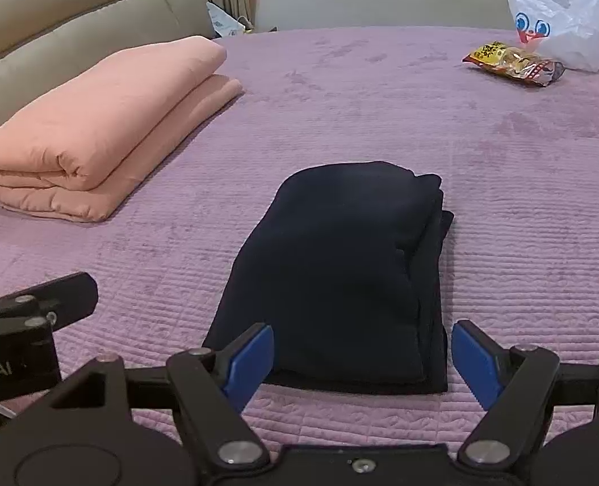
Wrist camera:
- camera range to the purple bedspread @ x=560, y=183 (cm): 61.3
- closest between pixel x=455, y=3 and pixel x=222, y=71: pixel x=222, y=71
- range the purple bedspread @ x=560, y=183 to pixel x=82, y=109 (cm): 96.4
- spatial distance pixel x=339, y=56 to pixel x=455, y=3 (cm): 110.1
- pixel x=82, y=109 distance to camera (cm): 81.0
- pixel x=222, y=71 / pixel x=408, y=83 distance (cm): 68.4
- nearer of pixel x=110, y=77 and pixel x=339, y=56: pixel x=110, y=77
